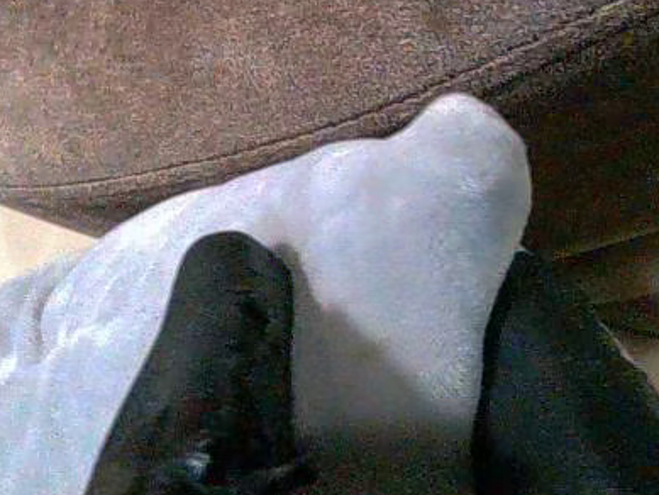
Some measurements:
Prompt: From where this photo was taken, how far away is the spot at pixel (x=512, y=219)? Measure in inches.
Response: 2.9 in

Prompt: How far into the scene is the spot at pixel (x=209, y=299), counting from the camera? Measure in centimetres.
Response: 7.5 cm

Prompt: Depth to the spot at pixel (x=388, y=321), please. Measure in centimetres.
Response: 7.3 cm

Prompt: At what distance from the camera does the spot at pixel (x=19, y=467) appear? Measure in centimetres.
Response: 13.9 cm

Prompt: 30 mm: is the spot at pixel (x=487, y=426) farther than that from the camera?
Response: yep

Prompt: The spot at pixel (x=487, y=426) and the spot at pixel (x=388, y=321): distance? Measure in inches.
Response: 0.6 in

